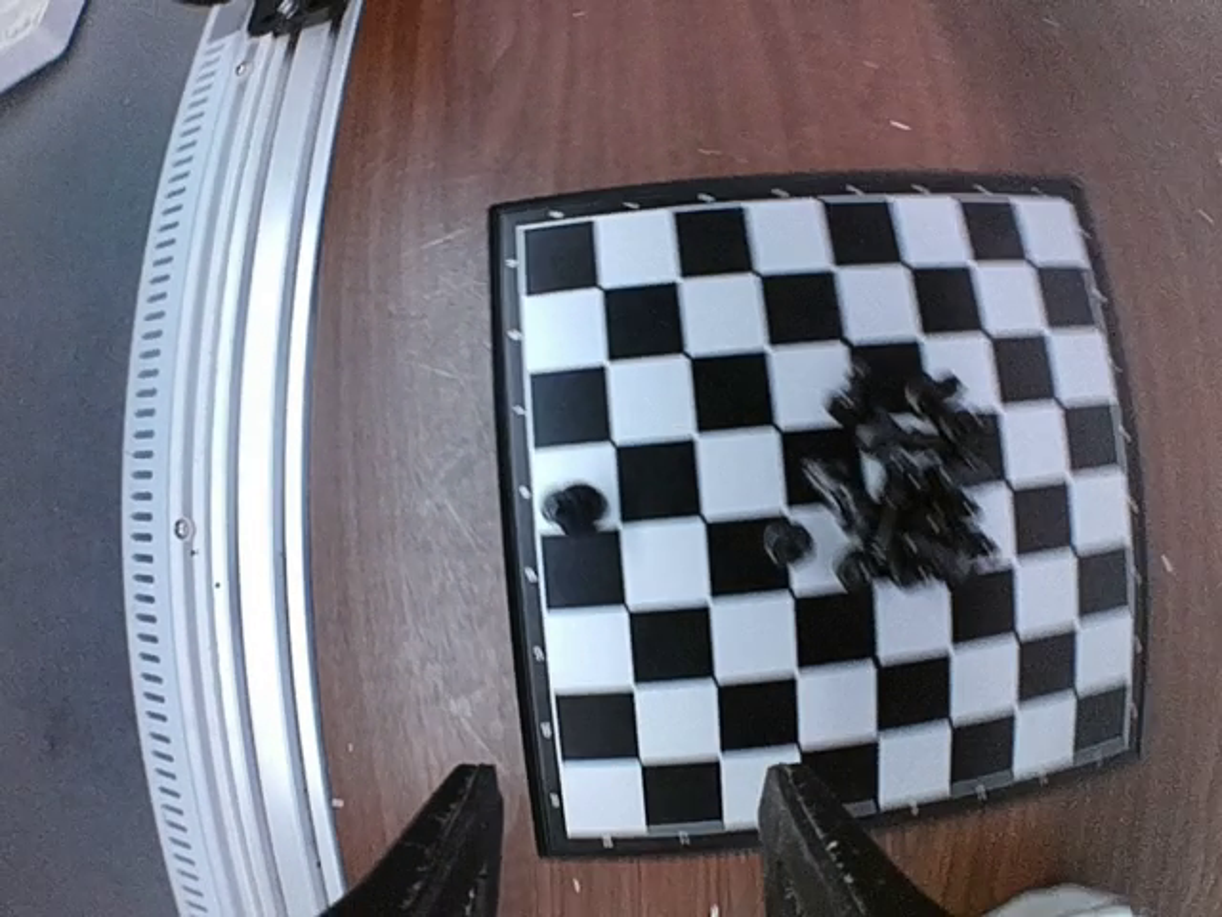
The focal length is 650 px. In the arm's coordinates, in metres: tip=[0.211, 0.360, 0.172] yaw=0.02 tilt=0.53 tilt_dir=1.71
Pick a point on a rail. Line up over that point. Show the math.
Rail: at (231, 480)
Going straight down, the gripper lands at: (658, 641)
Error right in the picture ~ -0.208 m
Error up in the picture ~ 0.065 m
Picture right, in the arm's axes = (cos(yaw), sin(yaw)) = (cos(0.02), sin(0.02)) = (1.000, 0.020)
Picture up, in the arm's axes = (-sin(yaw), cos(yaw)) = (-0.020, 1.000)
Move = error right * picture right + error up * picture up = -0.208 * (1.000, 0.020) + 0.065 * (-0.020, 1.000) = (-0.209, 0.061) m
Target = tip + move = (0.211, 0.360) + (-0.209, 0.061) = (0.002, 0.421) m
Distance to move = sqrt((-0.209)**2 + 0.061**2) = 0.218 m
Lined up before moving (within 0.02 m)? 0.218 >= 0.02, so no
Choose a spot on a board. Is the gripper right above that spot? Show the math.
Board: at (650, 325)
Going straight down, the gripper lands at: (658, 641)
Error right in the picture ~ -0.002 m
Error up in the picture ~ 0.122 m
Picture right, in the arm's axes = (cos(yaw), sin(yaw)) = (cos(0.02), sin(0.02)) = (1.000, 0.020)
Picture up, in the arm's axes = (-sin(yaw), cos(yaw)) = (-0.020, 1.000)
Move = error right * picture right + error up * picture up = -0.002 * (1.000, 0.020) + 0.122 * (-0.020, 1.000) = (-0.004, 0.122) m
Target = tip + move = (0.211, 0.360) + (-0.004, 0.122) = (0.207, 0.482) m
Distance to move = sqrt((-0.004)**2 + 0.122**2) = 0.122 m
Lined up (within 0.02 m)? 0.122 >= 0.02, so no
